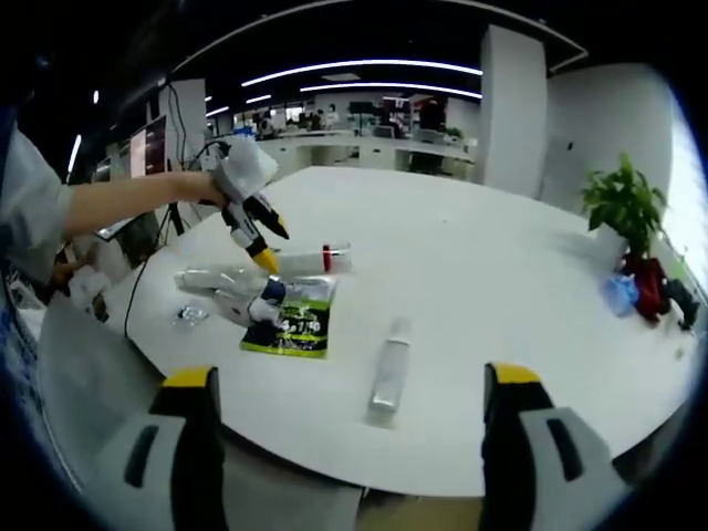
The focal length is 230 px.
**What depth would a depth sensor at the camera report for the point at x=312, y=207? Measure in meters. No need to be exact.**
0.66

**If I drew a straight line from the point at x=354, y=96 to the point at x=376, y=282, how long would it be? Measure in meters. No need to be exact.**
5.71

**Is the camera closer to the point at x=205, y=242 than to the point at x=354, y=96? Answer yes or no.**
Yes.

